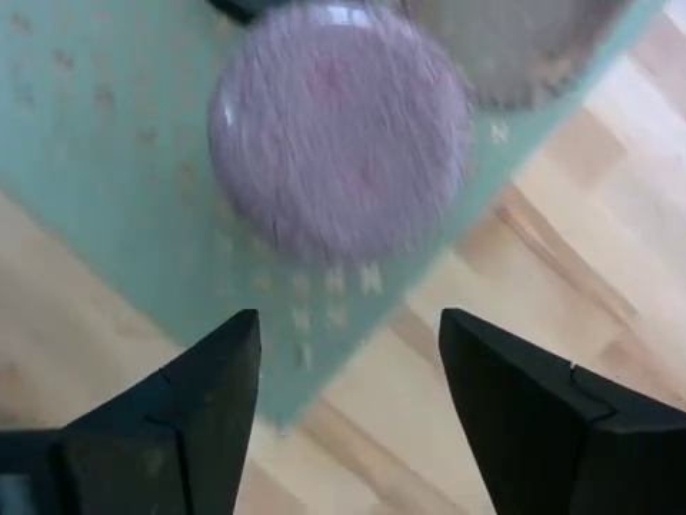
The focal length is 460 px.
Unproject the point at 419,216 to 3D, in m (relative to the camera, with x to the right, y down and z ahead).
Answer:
(0.017, -0.009, 0.107)

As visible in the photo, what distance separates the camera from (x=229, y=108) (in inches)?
3.91

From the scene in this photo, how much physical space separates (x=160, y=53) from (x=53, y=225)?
60mm

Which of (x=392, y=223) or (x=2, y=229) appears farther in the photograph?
(x=2, y=229)

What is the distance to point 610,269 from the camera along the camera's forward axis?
31.4 centimetres

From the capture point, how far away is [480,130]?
0.499 feet

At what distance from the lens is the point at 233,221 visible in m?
0.139

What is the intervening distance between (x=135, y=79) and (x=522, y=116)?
0.123 m

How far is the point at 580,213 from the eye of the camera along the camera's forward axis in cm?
31.0

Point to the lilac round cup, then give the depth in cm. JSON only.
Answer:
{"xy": [342, 129], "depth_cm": 10.3}

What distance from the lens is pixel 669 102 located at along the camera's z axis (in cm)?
32.2

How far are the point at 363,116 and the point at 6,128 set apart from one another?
10.6 cm

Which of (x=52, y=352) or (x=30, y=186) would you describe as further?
(x=52, y=352)

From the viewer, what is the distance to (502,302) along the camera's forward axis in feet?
0.988

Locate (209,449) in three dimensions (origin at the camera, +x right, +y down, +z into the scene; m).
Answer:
(-0.020, 0.029, 0.068)

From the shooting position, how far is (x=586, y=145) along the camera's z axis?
0.311 metres

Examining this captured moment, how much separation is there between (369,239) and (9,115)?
0.112 meters

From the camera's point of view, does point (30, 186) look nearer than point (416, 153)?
No
